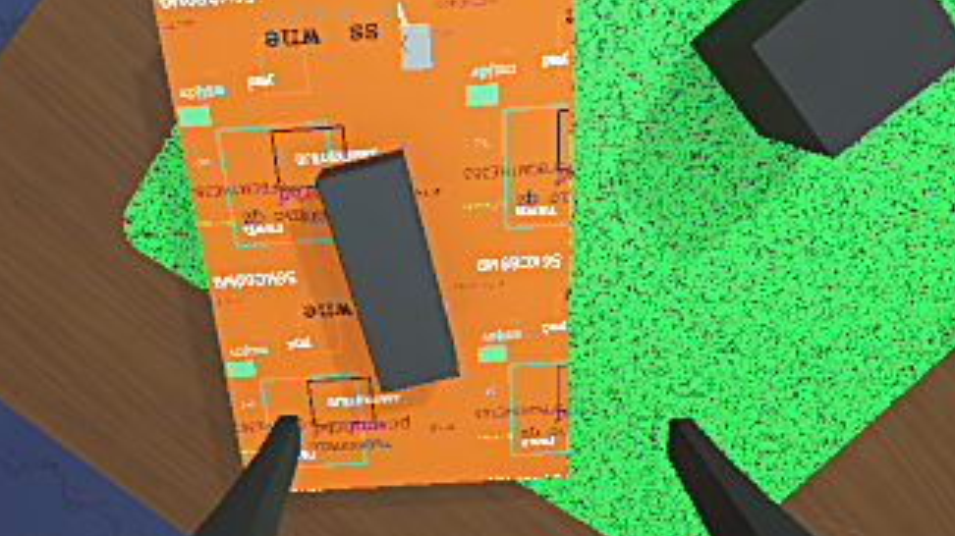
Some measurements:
Forward distance along the tool axis, fingertips to the block near (390, 269)? Report lengths in cm. Digits only. 9.7
Forward distance along the tool axis, fingertips to the cube near (832, 42)? Report lengths in cm. Digits only. 9.5
Forward distance along the tool axis, fingertips to the book near (476, 192)? Report lengths in cm. Digits only. 11.6
Forward distance along the tool axis, fingertips to pixel (7, 245)? Report lengths in cm. Digits only. 13.9
How far above or below the gripper's pointing line is the book near (476, 192) in the wrist camera image? Report lengths in cm. Digits only. Count up as positive. 2.1
How far left or right should I steer the arm to line up with pixel (7, 245)? Report lengths in cm. Digits only. Use signs: + is left. 18.5
Should the TCP slide left or right to align with the cube near (832, 42)? right
To center the gripper on the block near (390, 269), go left or right? left
